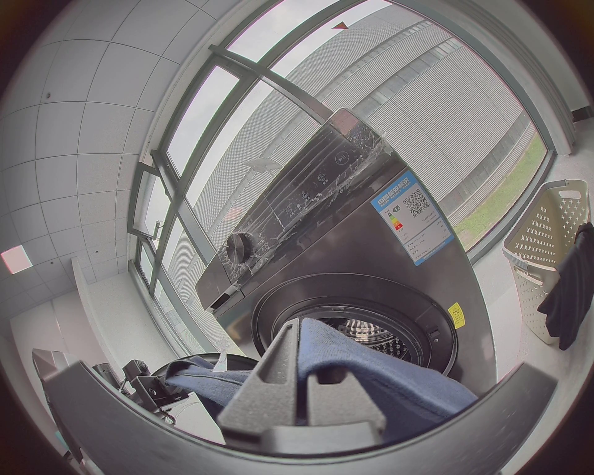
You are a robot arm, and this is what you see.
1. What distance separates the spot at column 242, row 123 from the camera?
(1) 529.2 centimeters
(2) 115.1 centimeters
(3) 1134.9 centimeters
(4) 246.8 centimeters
2
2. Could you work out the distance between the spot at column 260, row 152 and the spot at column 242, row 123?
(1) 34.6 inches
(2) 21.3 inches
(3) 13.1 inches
3
